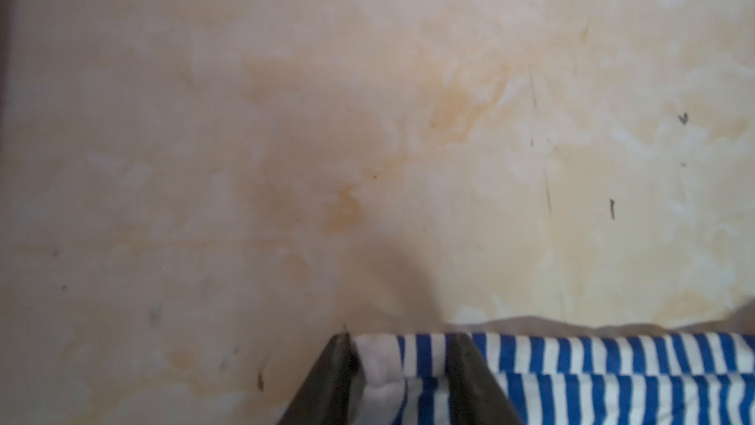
* **tool-frame move to the striped cloth at pixel (716,395):** right 10.7 cm; down 2.3 cm; forward 0.1 cm
